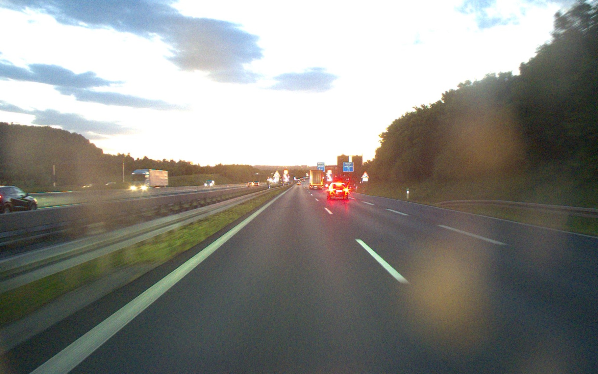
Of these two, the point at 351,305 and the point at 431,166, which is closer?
the point at 351,305

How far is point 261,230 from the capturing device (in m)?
16.9

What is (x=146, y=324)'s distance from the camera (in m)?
5.75

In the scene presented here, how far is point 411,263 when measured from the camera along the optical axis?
33.2 ft

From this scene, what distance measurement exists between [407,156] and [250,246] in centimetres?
6453

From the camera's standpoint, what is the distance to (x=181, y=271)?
29.9 feet

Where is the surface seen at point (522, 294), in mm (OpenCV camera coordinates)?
(3080, 1419, 7283)

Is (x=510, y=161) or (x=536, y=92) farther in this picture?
(x=510, y=161)

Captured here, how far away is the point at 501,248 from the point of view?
499 inches

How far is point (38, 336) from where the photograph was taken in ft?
17.7

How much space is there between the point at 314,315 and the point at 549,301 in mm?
3216

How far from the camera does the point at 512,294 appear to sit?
7.29 meters

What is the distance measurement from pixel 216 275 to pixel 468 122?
53059mm

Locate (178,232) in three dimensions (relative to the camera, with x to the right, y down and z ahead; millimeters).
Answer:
(-3195, 1155, 14219)

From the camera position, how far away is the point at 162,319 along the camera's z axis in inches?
235

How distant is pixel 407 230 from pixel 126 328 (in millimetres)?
12578

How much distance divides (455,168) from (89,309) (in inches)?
1817

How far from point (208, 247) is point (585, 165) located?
73.2 feet

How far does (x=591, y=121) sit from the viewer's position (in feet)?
82.5

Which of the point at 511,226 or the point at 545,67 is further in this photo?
the point at 545,67

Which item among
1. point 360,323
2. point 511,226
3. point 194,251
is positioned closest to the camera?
point 360,323

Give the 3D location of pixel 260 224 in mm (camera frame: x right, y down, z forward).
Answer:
(-1381, 1300, 19230)

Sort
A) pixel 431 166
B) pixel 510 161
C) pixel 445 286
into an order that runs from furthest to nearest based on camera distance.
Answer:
pixel 431 166 → pixel 510 161 → pixel 445 286
